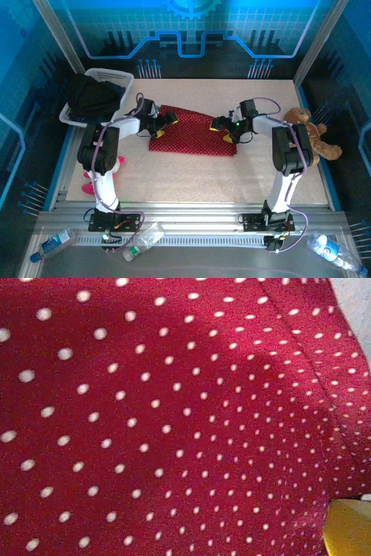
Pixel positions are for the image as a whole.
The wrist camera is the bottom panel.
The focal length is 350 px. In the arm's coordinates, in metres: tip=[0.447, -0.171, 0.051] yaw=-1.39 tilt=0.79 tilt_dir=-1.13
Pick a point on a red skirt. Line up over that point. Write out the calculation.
Red skirt: pixel (127, 371)
Going straight down, the gripper lands at: (79, 471)
Error right in the picture ≈ 0.022 m
Error up in the picture ≈ 0.030 m
Picture right, in the arm's axes = (cos(yaw), sin(yaw)) = (cos(-1.39), sin(-1.39)) = (0.180, -0.984)
Picture up, in the arm's axes = (-sin(yaw), cos(yaw)) = (0.984, 0.180)
Move = error right × picture right + error up × picture up = 0.022 × (0.180, -0.984) + 0.030 × (0.984, 0.180) = (0.033, -0.016) m
New position = tip + move = (0.447, -0.171) + (0.033, -0.016) = (0.480, -0.187) m
Length of the move = √(0.033² + (-0.016)²) = 0.037 m
Lined up before the move (within 0.02 m)? 0.037 ≥ 0.02, so no
